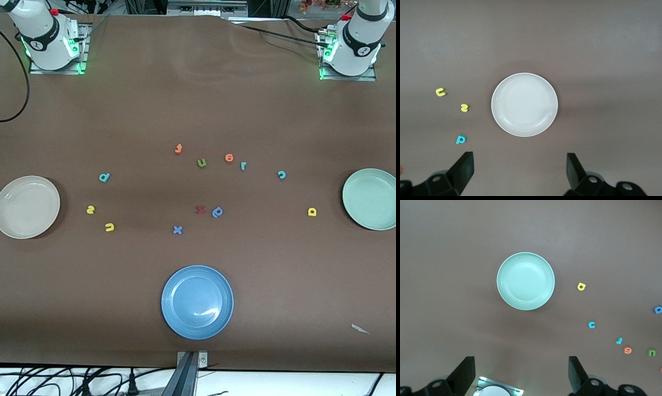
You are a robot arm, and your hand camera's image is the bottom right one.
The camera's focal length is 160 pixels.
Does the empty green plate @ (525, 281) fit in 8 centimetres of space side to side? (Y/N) N
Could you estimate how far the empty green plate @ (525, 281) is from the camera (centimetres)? The camera is 55.5 centimetres from the empty green plate @ (525, 281).
